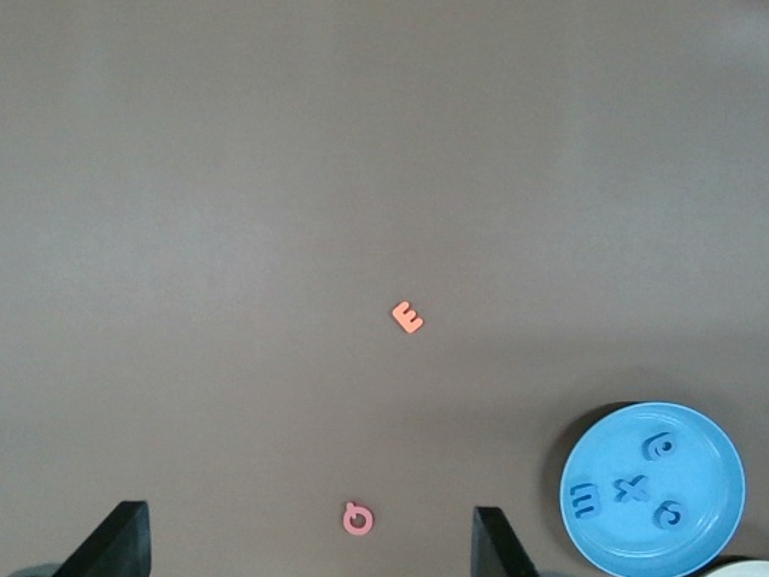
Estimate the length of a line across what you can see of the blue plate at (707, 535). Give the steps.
Real span: about 19.7 cm
Opposite edges: (559, 492), (745, 492)
Span in pixels = 745 - 559 = 186 px
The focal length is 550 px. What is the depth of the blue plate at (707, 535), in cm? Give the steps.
Distance from the camera = focal length * real span / span in pixels = 550 * 19.7 / 186 = 58.3 cm
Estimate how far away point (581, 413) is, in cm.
60.7
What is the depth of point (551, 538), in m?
0.616
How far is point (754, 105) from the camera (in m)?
0.584
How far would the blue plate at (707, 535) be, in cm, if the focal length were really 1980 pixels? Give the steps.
Distance from the camera = focal length * real span / span in pixels = 1980 * 19.7 / 186 = 209.7 cm
